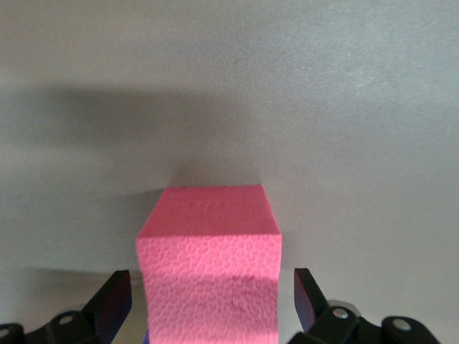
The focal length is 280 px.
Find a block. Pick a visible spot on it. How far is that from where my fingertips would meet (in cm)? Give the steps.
Where the fingertips would meet: at (213, 274), depth ≈ 16.4 cm
Block: at (209, 241), depth ≈ 11.0 cm
Ahead = object depth − fingertip depth = 11.0 − 16.4 = -5.4 cm
Right of the fingertips ≈ 0.2 cm
Down from the fingertips ≈ -3.2 cm
Total distance = √(ahead² + right² + down²) = √((-5.4)² + 0.2² + (-3.2)²) = 6.3 cm
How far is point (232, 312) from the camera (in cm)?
11.9
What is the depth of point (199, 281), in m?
0.115
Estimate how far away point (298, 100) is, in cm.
15.0
